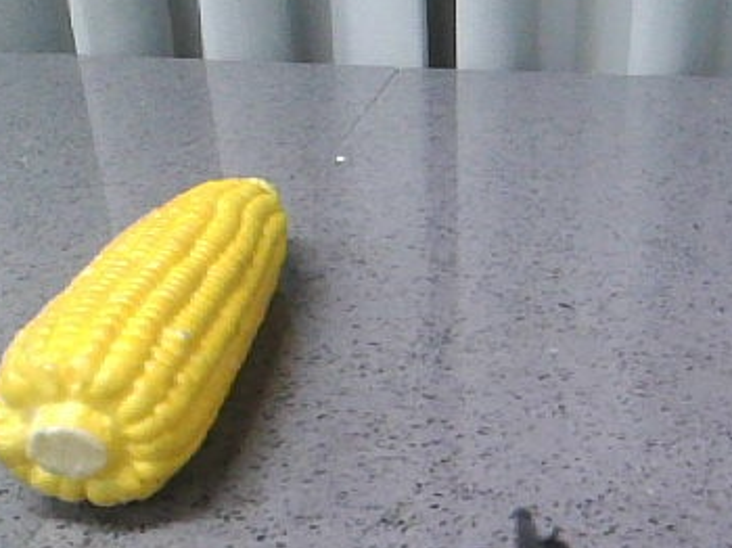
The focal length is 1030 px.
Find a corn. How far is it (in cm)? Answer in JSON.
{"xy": [111, 387], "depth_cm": 23.4}
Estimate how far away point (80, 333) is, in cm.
24.1
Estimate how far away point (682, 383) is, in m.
0.315
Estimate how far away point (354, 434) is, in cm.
28.7
